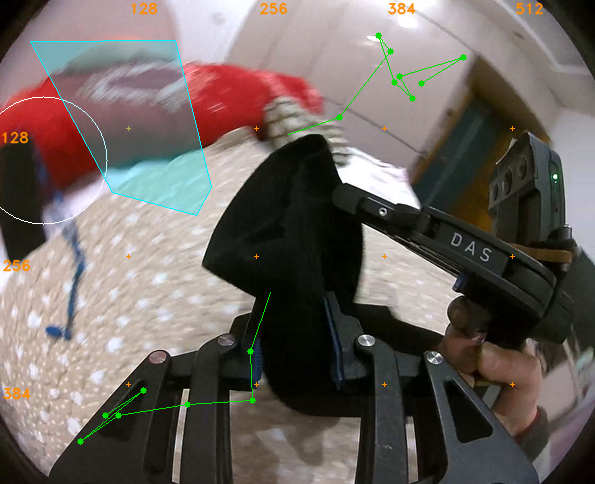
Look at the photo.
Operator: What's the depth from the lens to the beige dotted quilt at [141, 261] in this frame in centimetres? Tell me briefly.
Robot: The depth is 22.6 cm.
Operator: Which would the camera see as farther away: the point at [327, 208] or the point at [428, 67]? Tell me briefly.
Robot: Looks like the point at [428, 67].
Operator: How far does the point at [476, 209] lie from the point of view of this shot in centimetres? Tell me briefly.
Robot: Depth: 229.1 cm.
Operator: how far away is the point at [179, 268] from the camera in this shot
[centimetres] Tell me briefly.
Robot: Roughly 24.3 cm from the viewpoint.
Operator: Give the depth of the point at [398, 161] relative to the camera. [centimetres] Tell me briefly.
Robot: About 196.9 cm from the camera.
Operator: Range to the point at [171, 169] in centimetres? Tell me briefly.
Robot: I'd estimate 38.1 cm.
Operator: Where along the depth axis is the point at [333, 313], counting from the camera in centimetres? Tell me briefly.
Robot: It's about 9.6 cm away.
